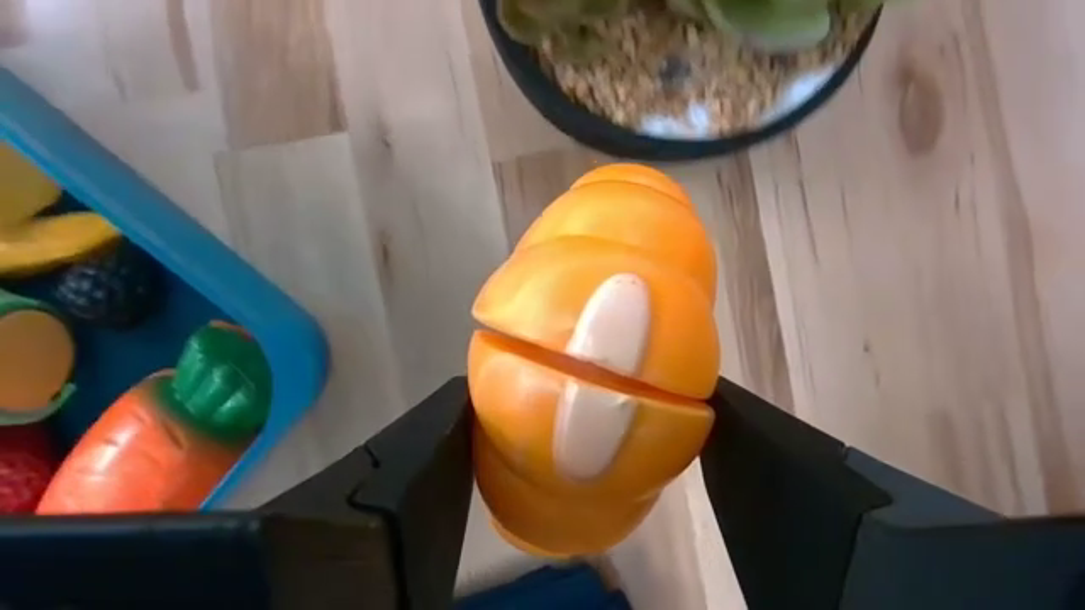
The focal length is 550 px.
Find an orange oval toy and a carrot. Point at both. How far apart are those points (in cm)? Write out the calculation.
Orange oval toy: at (594, 354), depth ≈ 7.8 cm
Carrot: at (166, 439), depth ≈ 14.3 cm
Gap across the image ≈ 11.0 cm
Depth gap = 14.3 - 7.8 = 6.5 cm
Distance = sqrt(gap across the image^2 + depth gap^2) = sqrt(11.0^2 + 6.5^2) = 12.8 cm
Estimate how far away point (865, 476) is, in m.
0.066
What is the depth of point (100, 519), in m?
0.035
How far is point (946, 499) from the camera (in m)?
0.062
